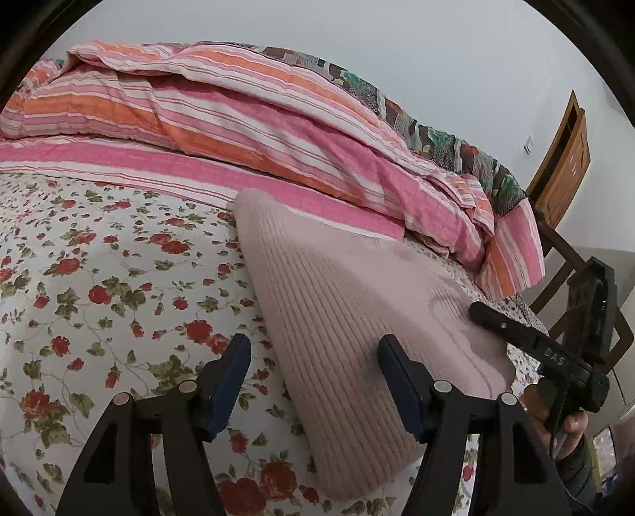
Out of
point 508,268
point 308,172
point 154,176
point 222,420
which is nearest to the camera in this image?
point 222,420

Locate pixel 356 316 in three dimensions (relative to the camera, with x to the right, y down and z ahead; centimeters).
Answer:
(2.5, 2.5, 14.3)

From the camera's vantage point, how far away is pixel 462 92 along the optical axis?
510mm

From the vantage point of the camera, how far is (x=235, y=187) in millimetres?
309

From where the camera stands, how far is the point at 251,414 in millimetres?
114

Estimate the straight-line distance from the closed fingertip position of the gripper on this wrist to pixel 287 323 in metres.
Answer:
0.023

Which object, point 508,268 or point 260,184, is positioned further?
point 508,268

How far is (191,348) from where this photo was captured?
13.2cm

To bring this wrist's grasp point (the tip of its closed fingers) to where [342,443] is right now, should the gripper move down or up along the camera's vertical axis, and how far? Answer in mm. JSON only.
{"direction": "down", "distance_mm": 45}

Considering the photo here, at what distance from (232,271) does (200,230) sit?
0.225 ft

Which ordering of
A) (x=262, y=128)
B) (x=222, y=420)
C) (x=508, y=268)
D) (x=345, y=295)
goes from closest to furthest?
(x=222, y=420) < (x=345, y=295) < (x=262, y=128) < (x=508, y=268)

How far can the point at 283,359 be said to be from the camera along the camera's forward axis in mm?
137

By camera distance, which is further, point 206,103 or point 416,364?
point 206,103

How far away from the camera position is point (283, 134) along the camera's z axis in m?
0.318

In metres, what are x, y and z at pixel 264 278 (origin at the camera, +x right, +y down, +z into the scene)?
(-0.036, 0.002, 0.177)

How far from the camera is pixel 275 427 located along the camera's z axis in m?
0.114

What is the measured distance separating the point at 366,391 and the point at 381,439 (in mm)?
27

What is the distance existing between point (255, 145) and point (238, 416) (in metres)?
0.343

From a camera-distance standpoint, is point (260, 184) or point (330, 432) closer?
point (330, 432)

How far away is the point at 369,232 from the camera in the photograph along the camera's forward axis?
407mm

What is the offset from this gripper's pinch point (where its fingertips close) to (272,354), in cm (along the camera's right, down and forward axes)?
(-2.8, 1.8, 2.7)

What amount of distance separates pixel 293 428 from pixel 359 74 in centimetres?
67.7

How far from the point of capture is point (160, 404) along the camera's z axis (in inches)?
2.50

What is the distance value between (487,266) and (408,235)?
0.868ft

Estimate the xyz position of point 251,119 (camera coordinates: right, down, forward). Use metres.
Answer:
(-0.090, -0.227, 0.293)

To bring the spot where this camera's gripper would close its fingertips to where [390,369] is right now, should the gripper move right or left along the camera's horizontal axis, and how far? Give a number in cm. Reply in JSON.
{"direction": "right", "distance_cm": 3.5}
